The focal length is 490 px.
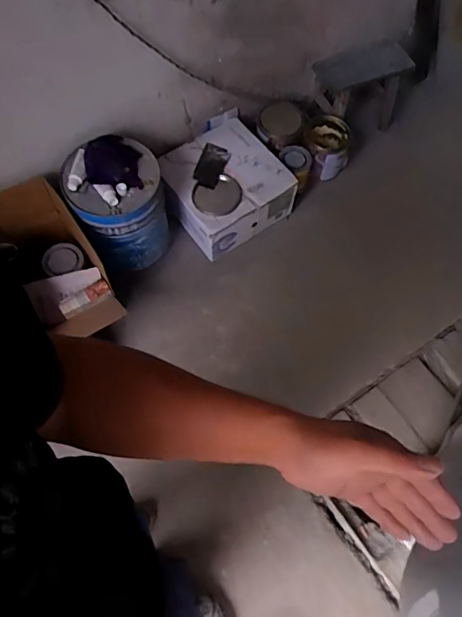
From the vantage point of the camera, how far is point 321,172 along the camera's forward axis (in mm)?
1625

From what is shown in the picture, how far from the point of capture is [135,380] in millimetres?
414

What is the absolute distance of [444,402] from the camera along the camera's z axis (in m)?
1.430

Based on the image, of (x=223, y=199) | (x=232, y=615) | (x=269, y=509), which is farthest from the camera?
(x=223, y=199)

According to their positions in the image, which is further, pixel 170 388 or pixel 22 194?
pixel 22 194

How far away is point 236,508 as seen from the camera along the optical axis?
1.298 m

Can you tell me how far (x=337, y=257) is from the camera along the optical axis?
1.730m

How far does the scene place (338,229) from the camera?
1.725 meters

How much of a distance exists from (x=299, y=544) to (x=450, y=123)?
4.461ft

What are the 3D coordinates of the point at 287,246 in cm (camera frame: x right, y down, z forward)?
(18.9, -20.8, 166.2)

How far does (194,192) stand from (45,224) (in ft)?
1.430

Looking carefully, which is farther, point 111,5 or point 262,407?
point 111,5

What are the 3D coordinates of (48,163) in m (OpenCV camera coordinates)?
(-0.480, -0.380, 1.298)

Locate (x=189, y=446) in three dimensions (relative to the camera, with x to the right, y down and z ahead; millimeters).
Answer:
(-35, 115, 411)

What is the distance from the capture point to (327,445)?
1.255 ft

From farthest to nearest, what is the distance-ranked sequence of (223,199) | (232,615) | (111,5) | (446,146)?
(446,146) → (223,199) → (232,615) → (111,5)

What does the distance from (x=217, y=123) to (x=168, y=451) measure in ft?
4.305

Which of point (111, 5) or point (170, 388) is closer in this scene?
point (170, 388)

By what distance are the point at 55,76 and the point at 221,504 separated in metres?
1.144

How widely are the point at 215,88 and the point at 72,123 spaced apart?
1.361 feet

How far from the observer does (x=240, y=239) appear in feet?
5.086

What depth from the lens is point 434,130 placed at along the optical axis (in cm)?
161.8

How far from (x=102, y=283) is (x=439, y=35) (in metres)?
1.585
